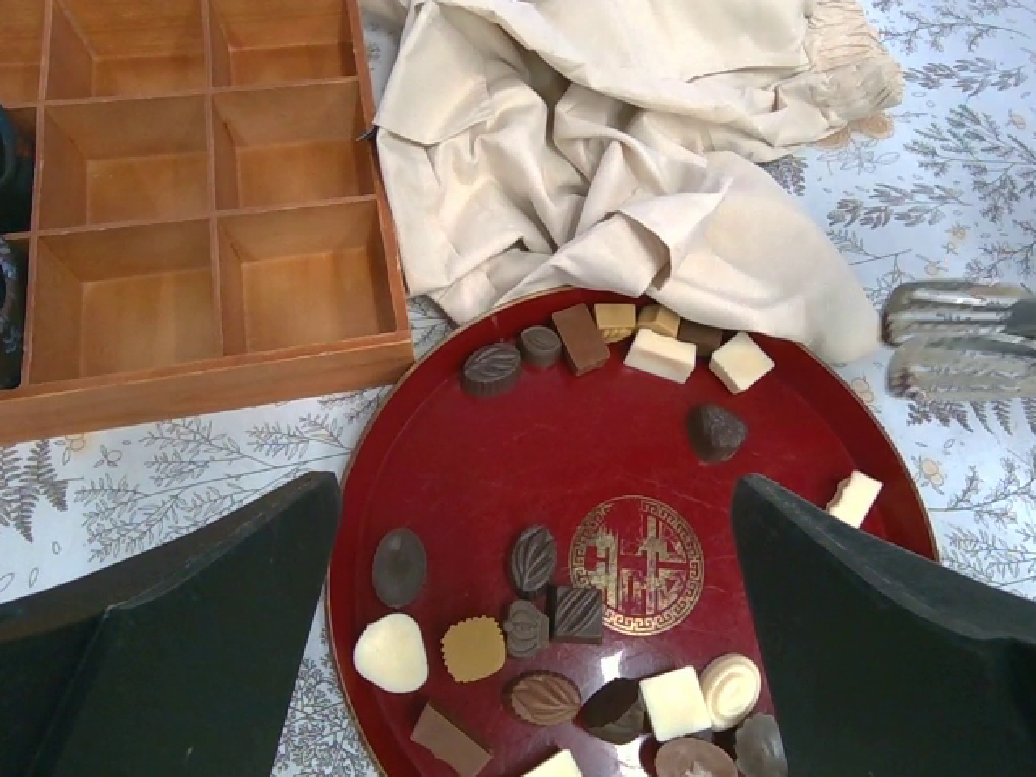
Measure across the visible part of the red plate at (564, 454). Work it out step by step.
Physical size: about 29.3 cm
Opposite edges: (350, 701), (812, 357)
Size in pixels = sqrt((812 - 350)^2 + (701 - 357)^2) = 576 px
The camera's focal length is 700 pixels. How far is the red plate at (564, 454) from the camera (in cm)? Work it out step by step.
Depth = focal length * physical size / size in pixels = 700 * 29.3 / 576 = 35.6 cm
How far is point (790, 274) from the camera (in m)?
0.390
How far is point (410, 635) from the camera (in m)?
0.312
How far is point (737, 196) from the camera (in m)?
0.403
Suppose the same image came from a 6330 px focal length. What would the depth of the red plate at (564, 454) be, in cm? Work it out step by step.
Depth = focal length * physical size / size in pixels = 6330 * 29.3 / 576 = 322.0 cm
